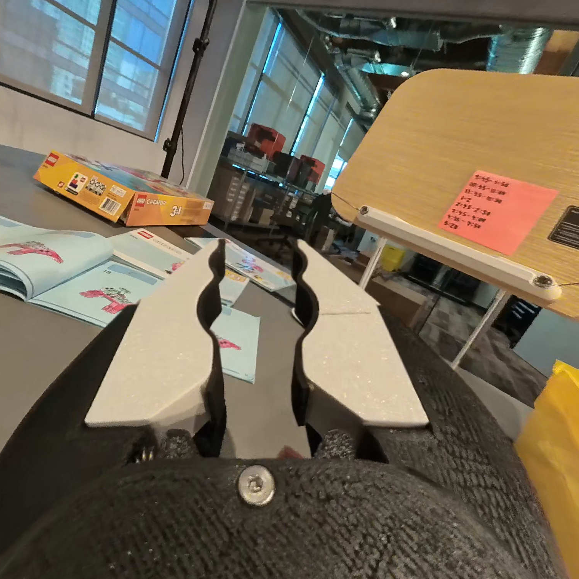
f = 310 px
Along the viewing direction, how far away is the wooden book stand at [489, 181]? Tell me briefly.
36.2 cm or so.
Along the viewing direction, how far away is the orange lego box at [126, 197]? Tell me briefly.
45.1 cm or so.
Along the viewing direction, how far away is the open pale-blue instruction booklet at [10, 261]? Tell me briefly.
22.9 cm or so.
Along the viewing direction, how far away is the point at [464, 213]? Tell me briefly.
36.6 cm or so.
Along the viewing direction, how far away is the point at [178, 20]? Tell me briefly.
289.5 cm or so.
